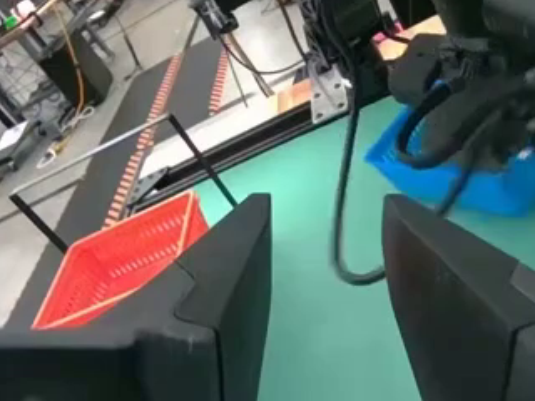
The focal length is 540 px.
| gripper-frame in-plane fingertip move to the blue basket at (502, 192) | Right: 16 centimeters, down: 14 centimeters. |
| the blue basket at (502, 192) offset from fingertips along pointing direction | 27 centimeters. |
